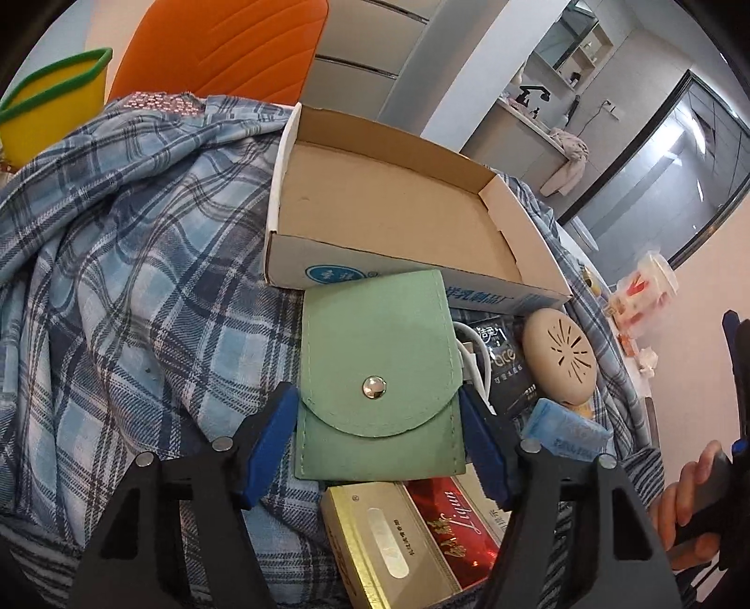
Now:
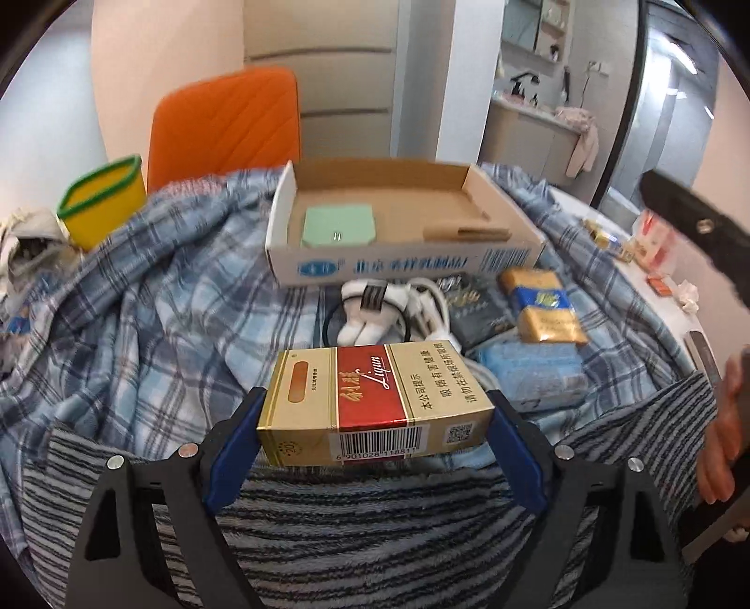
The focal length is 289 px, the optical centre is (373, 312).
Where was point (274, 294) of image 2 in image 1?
[261, 296]
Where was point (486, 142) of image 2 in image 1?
[477, 135]
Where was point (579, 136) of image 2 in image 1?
[566, 161]
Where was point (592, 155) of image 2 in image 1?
[571, 183]
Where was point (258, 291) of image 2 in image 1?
[235, 286]
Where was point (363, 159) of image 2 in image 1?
[390, 128]
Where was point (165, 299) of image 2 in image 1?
[92, 280]
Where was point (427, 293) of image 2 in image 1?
[469, 345]
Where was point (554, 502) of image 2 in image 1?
on the gripper
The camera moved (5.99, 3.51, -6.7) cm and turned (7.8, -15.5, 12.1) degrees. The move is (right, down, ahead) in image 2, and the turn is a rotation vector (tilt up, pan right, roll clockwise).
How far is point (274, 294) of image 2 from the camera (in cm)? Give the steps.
Match in image 1: (261, 296)
Lens distortion: small
Without the rotation = (261, 296) rotated by (-7.8, 15.5, -12.1) degrees = (347, 350)
Shift in x = 347 - 274 = 73 px
Pixels from centre = 347 - 373 = -26 px
Depth = (focal length · move right - pixels from centre · move ahead) / shift = (289 · 5.99 - (-26) · (-6.7)) / 73 = (1731.11 - 174.2) / 73 = 1556.91 / 73 = 21.3 cm
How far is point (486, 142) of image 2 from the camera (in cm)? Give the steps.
Match in image 1: (477, 135)
Lens distortion: too large to triangulate
Depth by eye ≈ 120.5 cm
